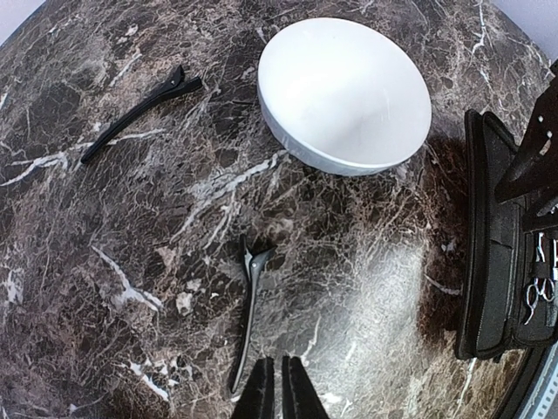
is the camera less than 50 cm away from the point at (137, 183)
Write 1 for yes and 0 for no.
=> 1
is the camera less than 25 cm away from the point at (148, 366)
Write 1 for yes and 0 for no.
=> 1
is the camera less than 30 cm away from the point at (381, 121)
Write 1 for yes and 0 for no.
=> 1
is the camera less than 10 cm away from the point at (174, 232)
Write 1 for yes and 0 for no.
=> 0
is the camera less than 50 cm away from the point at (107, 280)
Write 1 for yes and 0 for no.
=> 1
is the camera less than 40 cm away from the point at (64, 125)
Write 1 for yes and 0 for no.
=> 1
